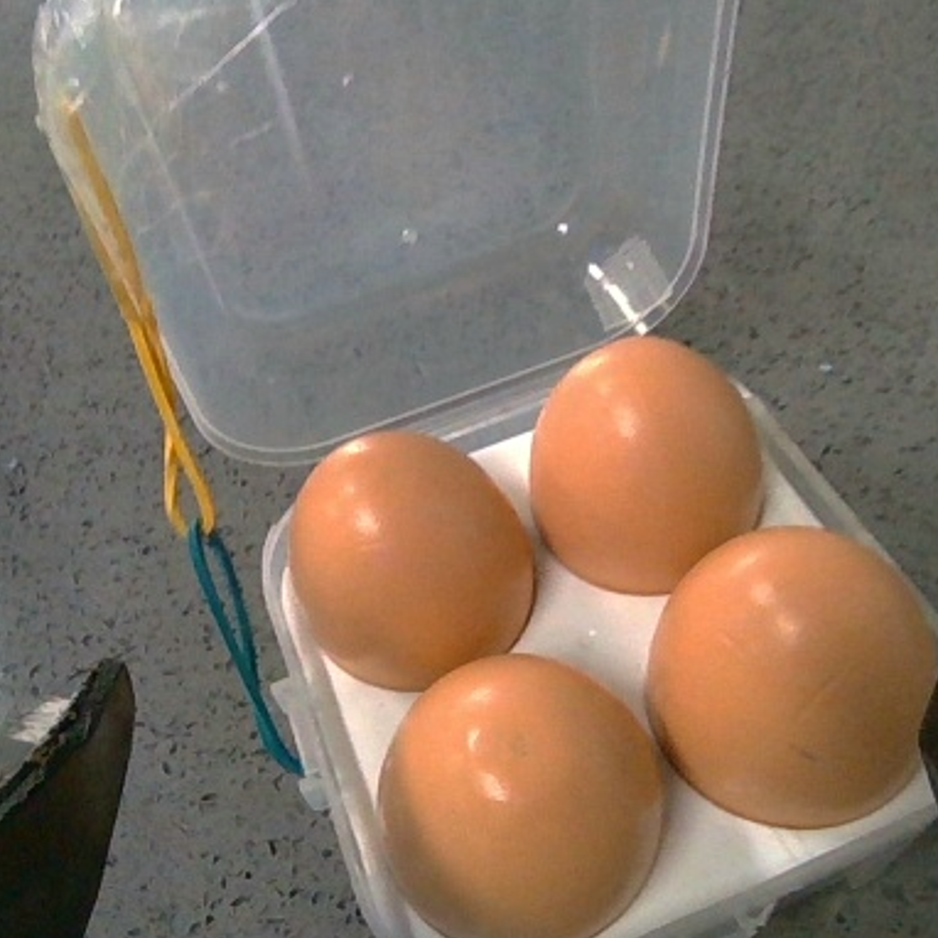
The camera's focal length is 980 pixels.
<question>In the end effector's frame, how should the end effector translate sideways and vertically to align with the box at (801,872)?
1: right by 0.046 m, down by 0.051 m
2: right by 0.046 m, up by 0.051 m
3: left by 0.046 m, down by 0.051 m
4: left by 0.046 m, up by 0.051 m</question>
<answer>1</answer>
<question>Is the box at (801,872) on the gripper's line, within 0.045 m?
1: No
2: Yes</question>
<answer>1</answer>
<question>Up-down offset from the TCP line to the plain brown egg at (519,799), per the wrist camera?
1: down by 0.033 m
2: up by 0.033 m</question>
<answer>1</answer>
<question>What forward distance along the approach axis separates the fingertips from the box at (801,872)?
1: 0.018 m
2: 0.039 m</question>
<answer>1</answer>
